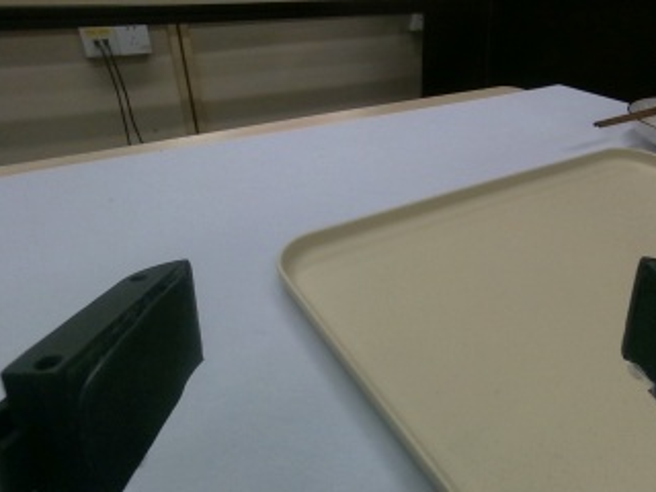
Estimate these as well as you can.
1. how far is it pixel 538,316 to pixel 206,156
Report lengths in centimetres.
Approximately 33.6 centimetres.
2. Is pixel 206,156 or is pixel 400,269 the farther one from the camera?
That would be pixel 206,156.
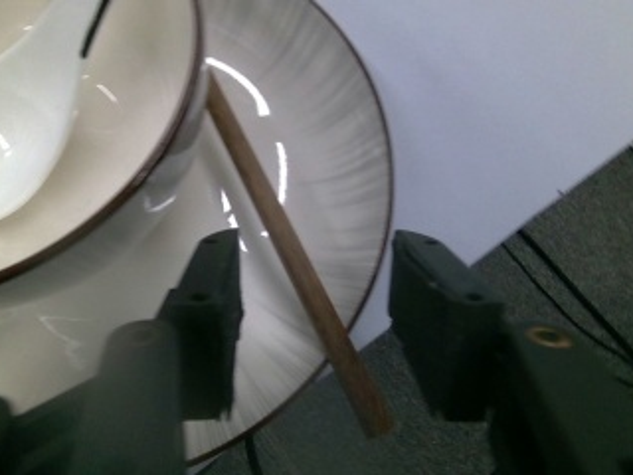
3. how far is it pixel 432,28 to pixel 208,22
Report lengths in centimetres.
Approximately 9.6 centimetres.
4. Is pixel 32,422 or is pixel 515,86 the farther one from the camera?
That would be pixel 515,86.
